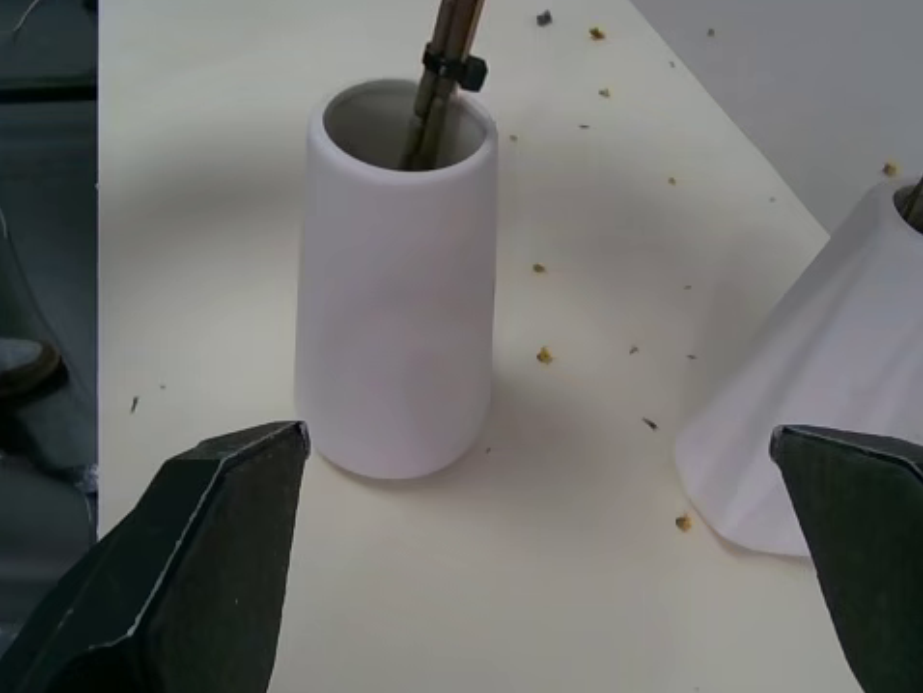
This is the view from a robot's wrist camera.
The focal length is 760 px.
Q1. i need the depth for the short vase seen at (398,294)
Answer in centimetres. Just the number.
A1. 23.5

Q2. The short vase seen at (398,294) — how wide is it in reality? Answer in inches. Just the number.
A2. 2.5

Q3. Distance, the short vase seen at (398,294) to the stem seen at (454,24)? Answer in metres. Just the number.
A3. 0.079

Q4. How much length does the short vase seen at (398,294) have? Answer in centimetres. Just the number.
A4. 14.8

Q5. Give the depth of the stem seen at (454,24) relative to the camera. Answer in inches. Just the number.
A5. 8.0

